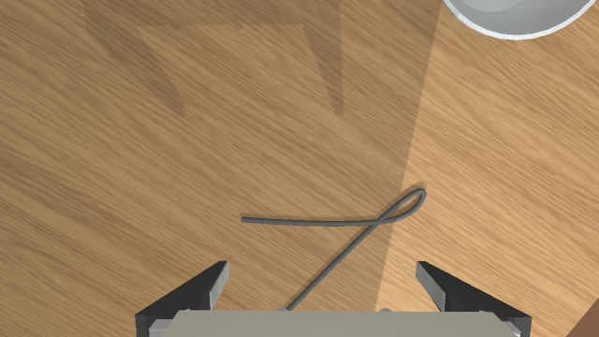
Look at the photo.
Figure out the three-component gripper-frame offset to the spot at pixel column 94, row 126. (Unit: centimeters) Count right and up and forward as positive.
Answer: [-17.5, 7.4, 8.7]
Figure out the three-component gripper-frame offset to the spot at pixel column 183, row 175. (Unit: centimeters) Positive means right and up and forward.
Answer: [-10.6, 3.5, 8.7]
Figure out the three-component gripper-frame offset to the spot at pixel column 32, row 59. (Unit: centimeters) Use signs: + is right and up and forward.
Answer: [-21.9, 12.5, 8.8]
